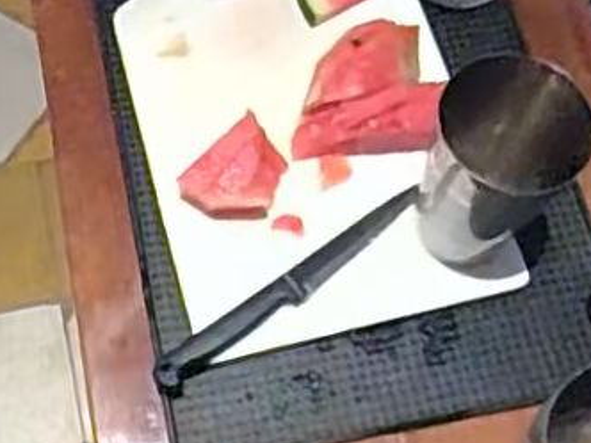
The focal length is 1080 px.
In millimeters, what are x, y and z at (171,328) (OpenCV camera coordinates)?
(-75, 65, 652)

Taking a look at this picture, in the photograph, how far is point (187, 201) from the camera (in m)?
0.671

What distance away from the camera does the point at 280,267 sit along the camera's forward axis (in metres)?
0.672

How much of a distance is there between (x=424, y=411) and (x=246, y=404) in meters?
0.107

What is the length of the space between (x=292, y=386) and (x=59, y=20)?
0.300 meters

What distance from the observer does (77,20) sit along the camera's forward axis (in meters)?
0.737

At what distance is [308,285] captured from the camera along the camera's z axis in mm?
664

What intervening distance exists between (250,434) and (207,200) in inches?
5.66

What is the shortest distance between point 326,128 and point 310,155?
21mm

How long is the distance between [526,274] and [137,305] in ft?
0.792

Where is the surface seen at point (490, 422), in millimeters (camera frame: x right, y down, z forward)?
(116, 120, 658)

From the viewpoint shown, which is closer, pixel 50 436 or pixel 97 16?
pixel 97 16

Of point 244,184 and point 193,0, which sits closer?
point 244,184

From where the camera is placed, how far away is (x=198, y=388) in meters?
0.642

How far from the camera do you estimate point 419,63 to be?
27.28 inches

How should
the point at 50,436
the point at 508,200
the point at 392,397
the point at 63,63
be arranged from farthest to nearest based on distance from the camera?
the point at 50,436 → the point at 63,63 → the point at 392,397 → the point at 508,200

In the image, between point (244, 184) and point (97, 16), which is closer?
point (244, 184)

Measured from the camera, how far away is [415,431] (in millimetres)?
652

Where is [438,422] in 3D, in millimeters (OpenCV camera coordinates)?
(85, 120, 656)

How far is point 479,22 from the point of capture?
779mm

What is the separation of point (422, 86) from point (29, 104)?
924 millimetres

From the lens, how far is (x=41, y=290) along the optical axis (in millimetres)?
1344

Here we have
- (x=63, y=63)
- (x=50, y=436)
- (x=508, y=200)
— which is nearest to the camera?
(x=508, y=200)
